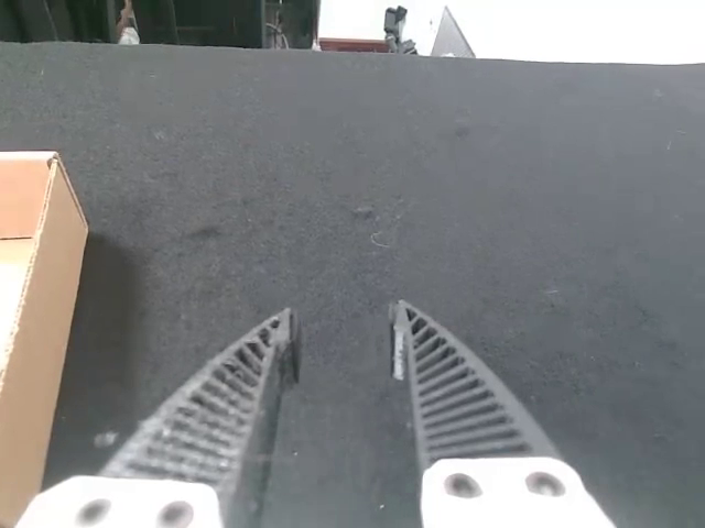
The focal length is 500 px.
far object the spot at column 145, row 87 vs the spot at column 520, row 240 = the spot at column 145, row 87
the spot at column 345, row 268 distance from lens = 10.0 inches
the spot at column 343, row 386 depth estimate = 8.4 inches
the spot at column 355, row 263 range from camera = 10.1 inches
distance from camera to the spot at column 650, row 299 = 10.1 inches
3D dist the spot at column 650, row 299 to the spot at column 345, row 268 = 6.2 inches
the spot at column 388, row 156 distance from lens = 12.3 inches
